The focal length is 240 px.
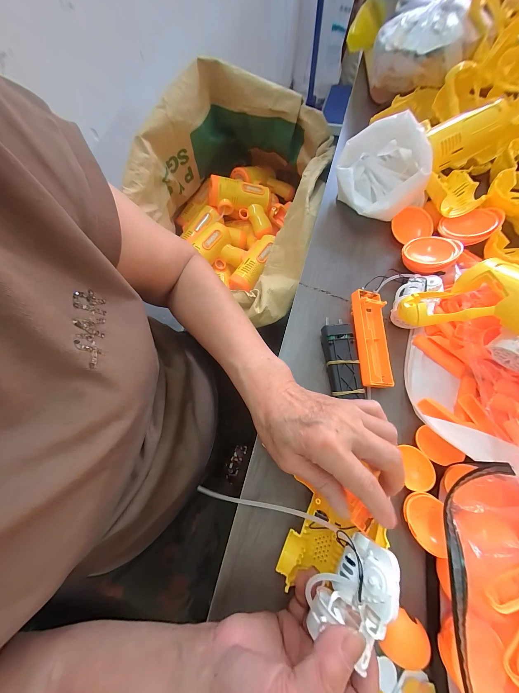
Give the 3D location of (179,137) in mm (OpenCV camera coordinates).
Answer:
(-146, -382, 438)

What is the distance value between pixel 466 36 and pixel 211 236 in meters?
0.465

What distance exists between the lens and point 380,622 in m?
0.151

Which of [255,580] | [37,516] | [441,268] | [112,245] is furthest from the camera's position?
[441,268]

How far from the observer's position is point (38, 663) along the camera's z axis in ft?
0.577

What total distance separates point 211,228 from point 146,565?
56.2 centimetres

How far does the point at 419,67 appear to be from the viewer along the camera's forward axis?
0.363 metres

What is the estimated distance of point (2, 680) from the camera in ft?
0.556

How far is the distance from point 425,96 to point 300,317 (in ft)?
1.441

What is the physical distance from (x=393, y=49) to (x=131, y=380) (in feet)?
1.949

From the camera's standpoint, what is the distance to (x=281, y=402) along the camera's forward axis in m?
0.199

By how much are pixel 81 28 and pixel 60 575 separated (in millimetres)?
1090

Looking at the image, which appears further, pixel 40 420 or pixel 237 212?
pixel 237 212

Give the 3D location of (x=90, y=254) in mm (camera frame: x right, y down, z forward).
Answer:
(-117, -64, 166)

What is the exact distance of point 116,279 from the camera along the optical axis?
0.186 meters

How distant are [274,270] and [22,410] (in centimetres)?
35.6

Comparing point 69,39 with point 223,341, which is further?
point 69,39

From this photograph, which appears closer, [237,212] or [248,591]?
[248,591]

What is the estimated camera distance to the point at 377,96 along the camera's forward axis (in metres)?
0.424

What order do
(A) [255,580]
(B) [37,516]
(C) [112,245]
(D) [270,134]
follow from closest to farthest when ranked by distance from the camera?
1. (B) [37,516]
2. (C) [112,245]
3. (A) [255,580]
4. (D) [270,134]

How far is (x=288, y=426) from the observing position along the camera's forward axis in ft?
0.601

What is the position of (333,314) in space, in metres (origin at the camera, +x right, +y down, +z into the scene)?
(0.093, -0.041, 0.302)

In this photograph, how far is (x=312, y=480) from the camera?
183 millimetres
